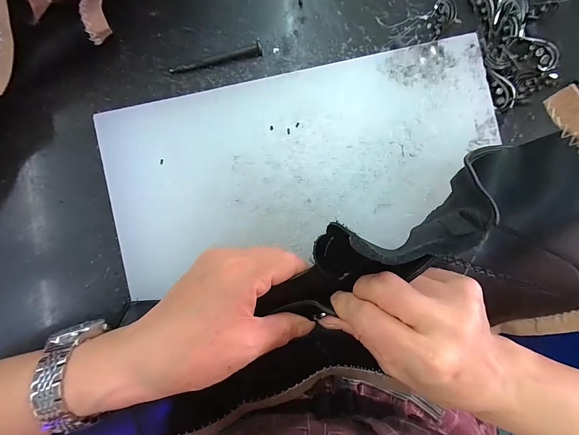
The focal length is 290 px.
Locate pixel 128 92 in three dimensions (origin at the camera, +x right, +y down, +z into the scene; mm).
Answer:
(-139, -108, 247)

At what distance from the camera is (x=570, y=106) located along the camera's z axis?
161mm

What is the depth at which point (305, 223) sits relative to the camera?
0.216m

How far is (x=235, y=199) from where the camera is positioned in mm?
216

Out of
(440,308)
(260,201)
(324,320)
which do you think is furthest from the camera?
(260,201)

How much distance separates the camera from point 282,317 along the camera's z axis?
7.08 inches

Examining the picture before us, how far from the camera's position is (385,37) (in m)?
0.248

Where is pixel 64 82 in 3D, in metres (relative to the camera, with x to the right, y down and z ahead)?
(-0.196, -0.117, 0.249)

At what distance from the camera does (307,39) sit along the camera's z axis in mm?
248

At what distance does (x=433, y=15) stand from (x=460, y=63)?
62 millimetres

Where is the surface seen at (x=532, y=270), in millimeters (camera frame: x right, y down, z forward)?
(174, 38, 205)

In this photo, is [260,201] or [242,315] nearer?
[242,315]

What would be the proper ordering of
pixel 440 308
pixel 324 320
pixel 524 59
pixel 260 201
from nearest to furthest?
1. pixel 440 308
2. pixel 324 320
3. pixel 260 201
4. pixel 524 59

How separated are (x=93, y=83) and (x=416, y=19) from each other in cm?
29.0

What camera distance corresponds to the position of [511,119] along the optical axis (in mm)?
245

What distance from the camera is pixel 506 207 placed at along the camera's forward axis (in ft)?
0.624

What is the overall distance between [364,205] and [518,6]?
0.216 m

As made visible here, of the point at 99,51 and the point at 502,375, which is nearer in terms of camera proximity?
the point at 502,375

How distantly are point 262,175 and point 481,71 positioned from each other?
0.610 ft

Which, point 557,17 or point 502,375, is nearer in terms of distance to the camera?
point 502,375

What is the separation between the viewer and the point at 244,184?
0.713 ft

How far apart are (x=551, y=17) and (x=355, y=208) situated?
0.788ft

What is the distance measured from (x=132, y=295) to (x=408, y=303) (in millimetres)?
192
